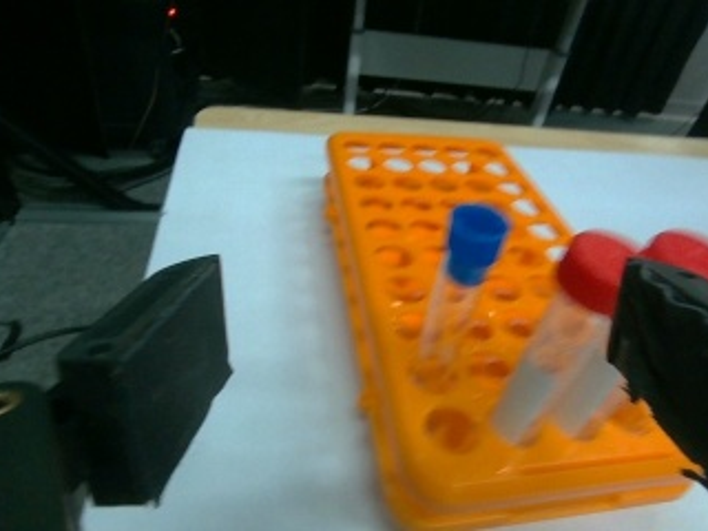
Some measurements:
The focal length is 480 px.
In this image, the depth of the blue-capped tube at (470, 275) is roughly 13.6 cm.
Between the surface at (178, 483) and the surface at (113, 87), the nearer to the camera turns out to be the surface at (178, 483).
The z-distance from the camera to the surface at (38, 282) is 114.7 cm.
